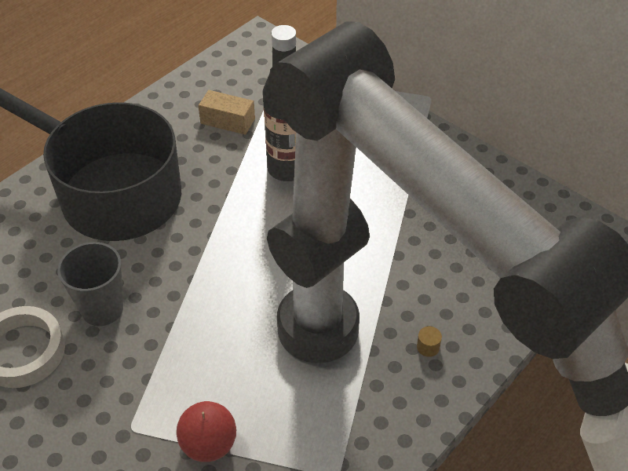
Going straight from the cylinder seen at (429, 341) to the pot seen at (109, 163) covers 0.53m.
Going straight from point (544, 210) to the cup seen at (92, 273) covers 0.60m.
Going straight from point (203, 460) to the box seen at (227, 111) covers 0.54m.
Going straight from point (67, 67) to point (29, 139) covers 0.28m.
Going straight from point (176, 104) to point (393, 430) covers 0.63m.
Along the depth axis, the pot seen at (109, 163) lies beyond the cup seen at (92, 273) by 0.17m.
